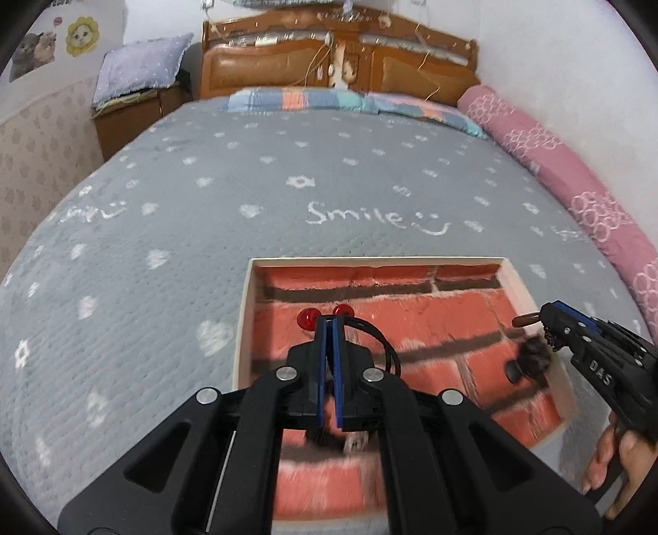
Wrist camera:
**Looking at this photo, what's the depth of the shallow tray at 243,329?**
Approximately 19.9cm

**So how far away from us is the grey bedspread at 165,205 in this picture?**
Approximately 37.8cm

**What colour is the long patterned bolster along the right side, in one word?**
pink

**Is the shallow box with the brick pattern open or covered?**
open at the top

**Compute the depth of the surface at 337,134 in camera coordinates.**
Approximately 69.7cm

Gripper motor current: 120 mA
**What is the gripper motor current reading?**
120 mA

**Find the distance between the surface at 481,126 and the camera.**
Approximately 103.7cm

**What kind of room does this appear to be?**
a bedroom

